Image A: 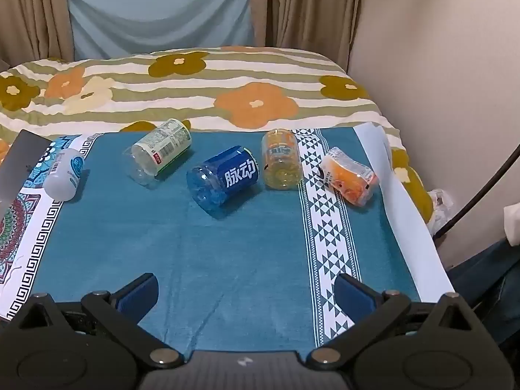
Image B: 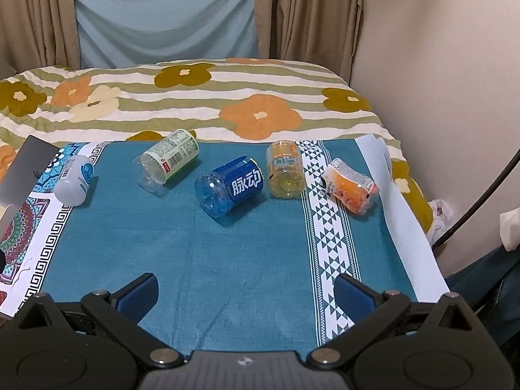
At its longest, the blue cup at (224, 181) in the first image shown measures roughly 10.2 cm.
